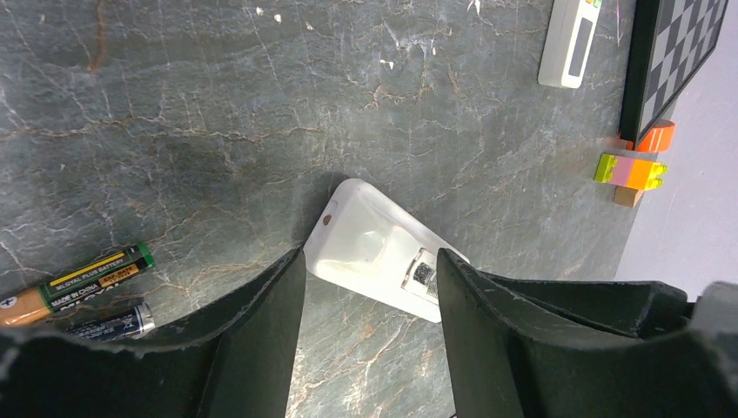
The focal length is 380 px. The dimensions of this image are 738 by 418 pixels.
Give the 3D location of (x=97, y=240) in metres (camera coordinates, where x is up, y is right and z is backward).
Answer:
(-0.010, -0.089, -0.120)

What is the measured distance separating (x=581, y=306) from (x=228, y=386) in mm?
147

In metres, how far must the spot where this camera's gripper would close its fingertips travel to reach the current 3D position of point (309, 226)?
0.041

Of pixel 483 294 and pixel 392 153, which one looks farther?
pixel 392 153

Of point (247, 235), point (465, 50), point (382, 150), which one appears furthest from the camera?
point (465, 50)

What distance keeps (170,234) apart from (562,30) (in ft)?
0.892

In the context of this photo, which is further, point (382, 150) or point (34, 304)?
point (382, 150)

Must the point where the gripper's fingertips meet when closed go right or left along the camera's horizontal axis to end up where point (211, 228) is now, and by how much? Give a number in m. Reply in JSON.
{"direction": "left", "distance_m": 0.061}

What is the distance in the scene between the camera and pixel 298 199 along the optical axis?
0.167m

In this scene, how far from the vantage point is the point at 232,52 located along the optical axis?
130 mm

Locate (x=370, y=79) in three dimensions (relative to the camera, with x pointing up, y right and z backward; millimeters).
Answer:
(60, -2, -174)

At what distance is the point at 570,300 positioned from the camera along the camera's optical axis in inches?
6.58

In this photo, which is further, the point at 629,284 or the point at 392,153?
the point at 392,153

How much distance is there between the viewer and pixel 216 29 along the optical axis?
0.409ft

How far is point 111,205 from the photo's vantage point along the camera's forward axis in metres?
0.120

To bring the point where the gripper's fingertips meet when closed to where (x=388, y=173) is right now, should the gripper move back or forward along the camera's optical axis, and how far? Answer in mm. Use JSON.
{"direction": "forward", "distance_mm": 52}

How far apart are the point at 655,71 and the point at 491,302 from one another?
444 millimetres

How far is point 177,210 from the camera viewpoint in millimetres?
134

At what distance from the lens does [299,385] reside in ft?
0.666

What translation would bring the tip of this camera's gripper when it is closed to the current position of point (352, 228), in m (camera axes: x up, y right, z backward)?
(0.010, -0.008, -0.022)

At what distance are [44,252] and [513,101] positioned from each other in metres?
0.262

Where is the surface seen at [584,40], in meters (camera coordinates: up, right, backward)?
(0.121, 0.150, -0.267)

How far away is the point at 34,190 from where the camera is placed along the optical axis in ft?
0.347

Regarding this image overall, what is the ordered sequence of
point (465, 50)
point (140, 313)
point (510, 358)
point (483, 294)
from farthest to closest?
1. point (465, 50)
2. point (140, 313)
3. point (483, 294)
4. point (510, 358)

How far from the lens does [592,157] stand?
0.406 metres

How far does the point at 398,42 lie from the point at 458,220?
0.421 feet
